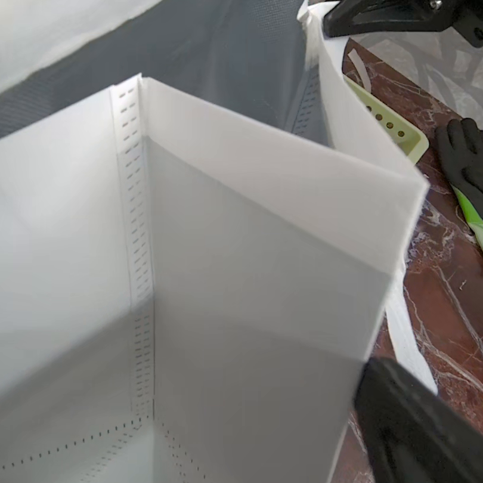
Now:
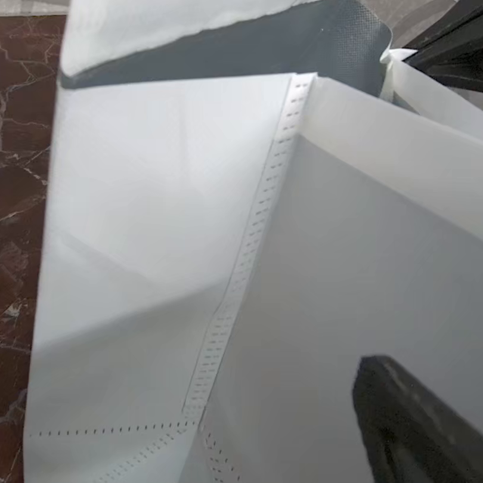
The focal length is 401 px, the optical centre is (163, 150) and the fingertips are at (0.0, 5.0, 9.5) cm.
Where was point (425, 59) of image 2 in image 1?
[347, 9]
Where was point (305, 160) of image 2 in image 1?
[158, 160]
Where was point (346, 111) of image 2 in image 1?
[171, 110]
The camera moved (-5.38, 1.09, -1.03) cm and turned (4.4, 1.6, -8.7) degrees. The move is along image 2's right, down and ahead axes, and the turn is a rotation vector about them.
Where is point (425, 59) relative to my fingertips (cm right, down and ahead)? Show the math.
In image 1: (347, 9)
Lens distortion: small
Without the rotation = (347, 9) rotated by (-4.4, -1.6, 8.7) degrees = (346, 72)
Disparity in x = 346 − 425 = -79 px
Pixels from centre = 346 − 163 = 183 px
Depth = (focal length × move right − pixels from centre × move ahead) ÷ disparity = (401 × (-5.38) − 183 × (-1.03)) ÷ (-79) = (-2157.38 − (-188.49)) ÷ (-79) = -1968.89 ÷ (-79) = 24.9 cm
Right of the camera ≈ 16.3 cm
Down from the camera ≈ -5.3 cm
Offset = (right, down, depth) − fingertips = (16.3, -5.3, 24.9) − (0.0, 5.0, 9.5) = (16.3, -10.3, 15.4) cm
Would the fingertips close on that exact spot? no
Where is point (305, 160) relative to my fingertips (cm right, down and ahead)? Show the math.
In image 1: (158, 160)
Lens distortion: small
Without the rotation = (158, 160) rotated by (-4.4, -1.6, 8.7) degrees = (143, 189)
Disparity in x = 143 − 305 = -162 px
Pixels from centre = 143 − 163 = -20 px
Depth = (focal length × move right − pixels from centre × move ahead) ÷ disparity = (401 × (-5.38) − (-20) × (-1.03)) ÷ (-162) = (-2157.38 − 20.6) ÷ (-162) = -2177.98 ÷ (-162) = 13.4 cm
Right of the camera = (x − centre x) × depth ÷ focal length = (305 − 163) × 13.4 ÷ 401 = 4.7 cm
Down from the camera = (y − centre y) × depth ÷ focal length = (160 − 150) × 13.4 ÷ 401 = 0.3 cm
Offset = (right, down, depth) − fingertips = (4.7, 0.3, 13.4) − (0.0, 5.0, 9.5) = (4.7, -4.7, 3.9) cm
Would the fingertips close on that exact spot? no
